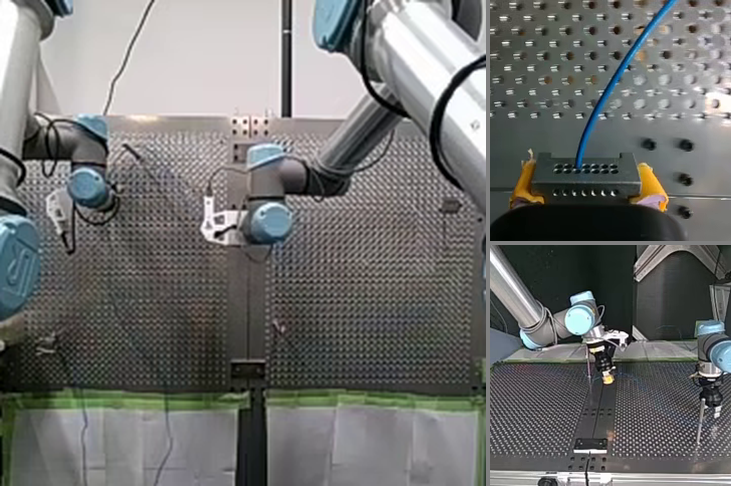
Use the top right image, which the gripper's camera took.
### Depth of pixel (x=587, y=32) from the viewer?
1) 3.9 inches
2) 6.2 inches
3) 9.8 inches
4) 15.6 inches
3) 9.8 inches

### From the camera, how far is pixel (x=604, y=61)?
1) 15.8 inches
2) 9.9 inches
2) 9.9 inches

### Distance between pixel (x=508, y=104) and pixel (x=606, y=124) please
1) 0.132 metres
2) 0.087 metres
2) 0.087 metres

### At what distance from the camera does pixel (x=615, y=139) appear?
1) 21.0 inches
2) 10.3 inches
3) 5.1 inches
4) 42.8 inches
2) 10.3 inches

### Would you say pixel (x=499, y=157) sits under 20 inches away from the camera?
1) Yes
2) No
1) Yes

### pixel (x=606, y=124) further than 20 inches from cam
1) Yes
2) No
2) No

